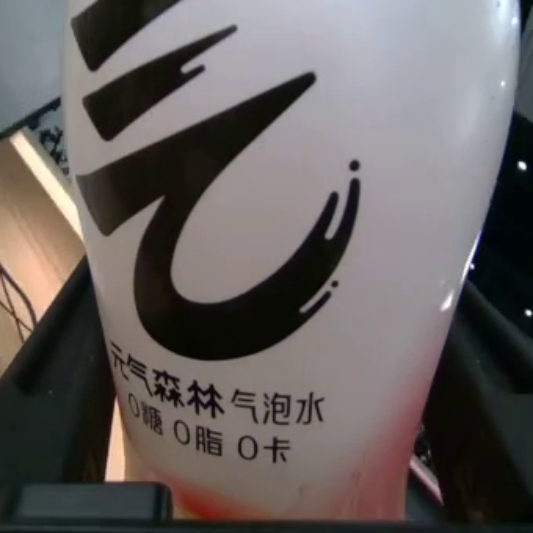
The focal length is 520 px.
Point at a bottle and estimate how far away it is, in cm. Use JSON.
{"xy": [286, 107], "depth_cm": 5.8}
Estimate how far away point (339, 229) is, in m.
0.06
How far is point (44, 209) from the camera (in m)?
0.73
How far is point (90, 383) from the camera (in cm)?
8.2
